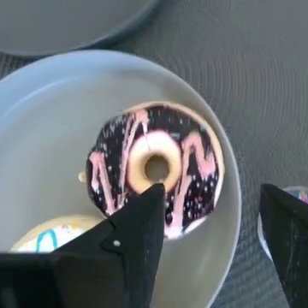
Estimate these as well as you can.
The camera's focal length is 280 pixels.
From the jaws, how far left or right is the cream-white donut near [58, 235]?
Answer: Approximately 8.2 centimeters left.
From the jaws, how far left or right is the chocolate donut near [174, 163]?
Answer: Approximately 2.0 centimeters left.
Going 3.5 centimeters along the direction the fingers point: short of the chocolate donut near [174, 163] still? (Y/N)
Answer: Y
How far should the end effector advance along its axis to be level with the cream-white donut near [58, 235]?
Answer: About 2.9 centimeters.
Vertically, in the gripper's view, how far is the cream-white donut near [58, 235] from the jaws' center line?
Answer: You need 3.8 centimeters down.
